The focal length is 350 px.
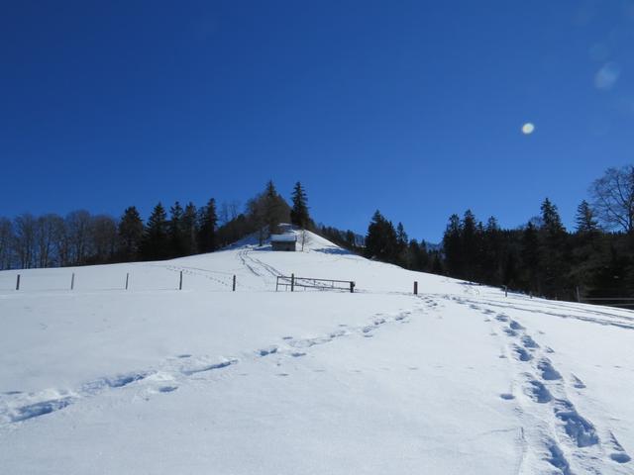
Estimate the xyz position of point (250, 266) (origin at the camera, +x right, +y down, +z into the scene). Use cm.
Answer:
(-819, 358, 4284)

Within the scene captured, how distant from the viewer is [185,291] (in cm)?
1859

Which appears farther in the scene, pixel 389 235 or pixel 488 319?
pixel 389 235

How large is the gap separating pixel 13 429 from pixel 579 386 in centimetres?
645

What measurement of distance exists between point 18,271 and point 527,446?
4410 cm

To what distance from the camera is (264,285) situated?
28.5 meters

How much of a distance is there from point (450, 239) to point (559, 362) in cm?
7869

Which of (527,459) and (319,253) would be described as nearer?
(527,459)

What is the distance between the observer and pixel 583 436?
327cm

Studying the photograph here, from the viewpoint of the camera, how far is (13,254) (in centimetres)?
6291

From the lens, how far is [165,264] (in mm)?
44531

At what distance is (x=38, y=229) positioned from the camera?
65000mm

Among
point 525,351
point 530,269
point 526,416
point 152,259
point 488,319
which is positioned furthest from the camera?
point 152,259

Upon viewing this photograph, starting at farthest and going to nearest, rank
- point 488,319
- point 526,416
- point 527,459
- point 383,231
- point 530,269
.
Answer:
point 383,231 → point 530,269 → point 488,319 → point 526,416 → point 527,459

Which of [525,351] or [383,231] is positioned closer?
[525,351]

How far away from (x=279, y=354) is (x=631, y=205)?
3584 centimetres

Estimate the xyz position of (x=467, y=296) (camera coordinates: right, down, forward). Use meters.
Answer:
(10.00, 3.93, 23.31)

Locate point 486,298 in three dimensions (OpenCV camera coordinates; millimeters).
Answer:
(11016, 3950, 22688)

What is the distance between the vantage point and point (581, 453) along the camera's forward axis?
9.75 feet

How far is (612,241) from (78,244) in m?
83.9

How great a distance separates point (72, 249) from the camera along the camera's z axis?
69.4 metres

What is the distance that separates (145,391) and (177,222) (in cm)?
7905

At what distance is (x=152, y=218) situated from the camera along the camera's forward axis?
70.2m
